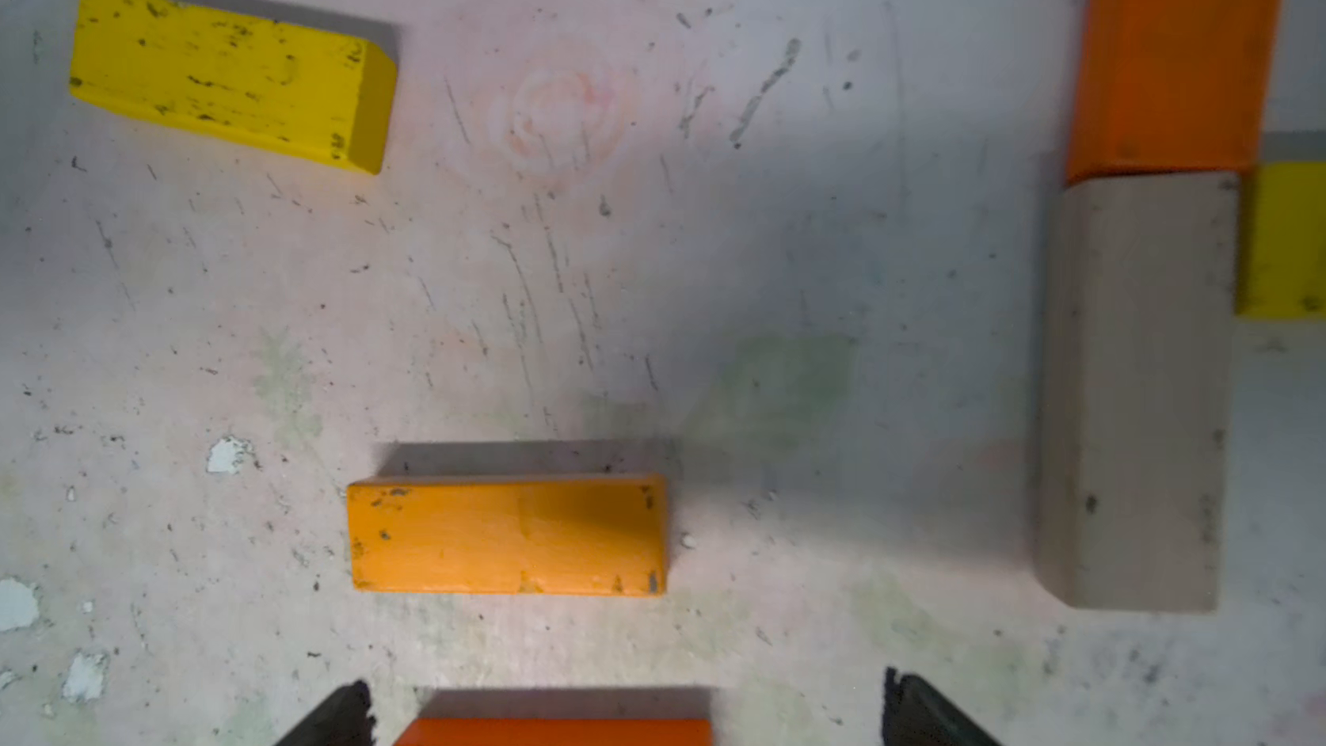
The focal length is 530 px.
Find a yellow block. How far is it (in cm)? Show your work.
Location: (288, 89)
Endpoints: (74, 45), (390, 111)
Size in the image = sqrt((390 - 74)^2 + (111 - 45)^2) = 323 px
Actual size ≈ 9.2 cm
Distance = focal length * actual size / size in the image = 530 * 9.2 / 323 = 15.1 cm
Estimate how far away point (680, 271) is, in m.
0.14
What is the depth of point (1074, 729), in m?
0.13
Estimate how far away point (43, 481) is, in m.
0.18
